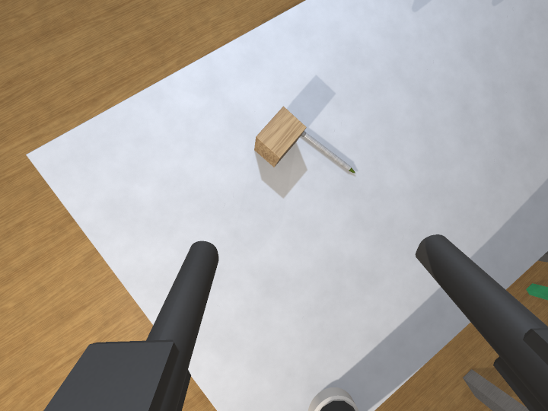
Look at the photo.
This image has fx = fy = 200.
- How far is the pen at <327, 151> from me, looking through this camera?
1) 67 centimetres
2) 37 centimetres
- 2)
- Distance, the block at <278, 136> to point <437, 5>?
1) 47 centimetres
2) 83 centimetres
3) 144 centimetres
- 1)
- Can you tell how far the block at <278, 136> is from the camera?
1) 21 centimetres
2) 30 centimetres
3) 10 centimetres
4) 15 centimetres
- 2)
- Say the depth of point <437, 5>.
1) 26 centimetres
2) 43 centimetres
3) 16 centimetres
- 2)
- Give me the depth of point <504, 14>.
1) 193 centimetres
2) 400 centimetres
3) 93 centimetres
4) 45 centimetres
- 4)
- please estimate depth for point <536, 273>
1) 289 centimetres
2) 143 centimetres
- 2)
